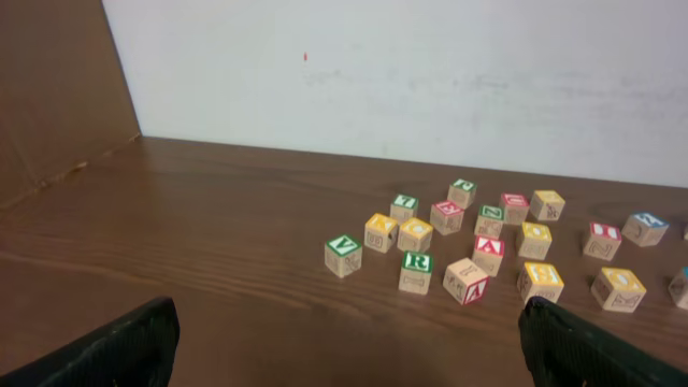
Prompt: Is the hand placed to the right of the block @ (617, 289)? (yes/no)
Response: no

Prompt: Will moving the gripper forward by 0.3 metres overshoot the block @ (617, 289) at the fingertips? (yes/no)
Response: yes

Prompt: Horizontal direction for moving the block @ (617, 289) to the yellow-faced cube @ (381, 226)? (left/right)
Response: left

Prompt: Toward the block @ (617, 289), does the yellow-faced cube @ (381, 226) need to move up or down in the image?
Response: down

Prompt: Would the fingertips end up beyond the yellow-faced cube @ (381, 226) if the gripper moved forward exactly 0.2 metres? (yes/no)
Response: no

